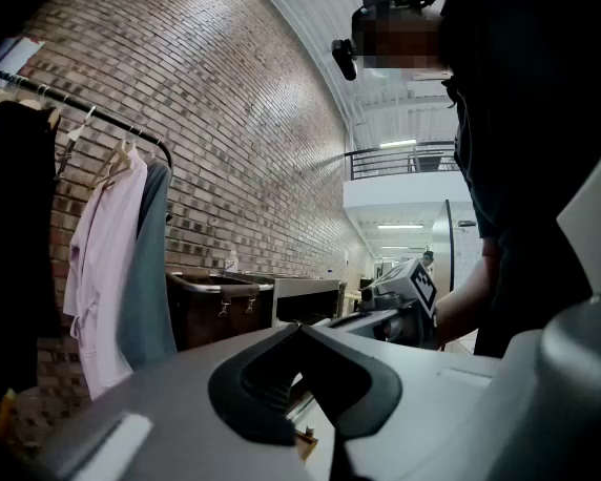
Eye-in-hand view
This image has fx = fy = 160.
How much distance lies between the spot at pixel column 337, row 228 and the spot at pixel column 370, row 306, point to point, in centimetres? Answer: 278
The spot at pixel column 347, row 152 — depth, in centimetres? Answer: 358
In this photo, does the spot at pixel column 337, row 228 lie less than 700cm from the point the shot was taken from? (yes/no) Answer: Yes
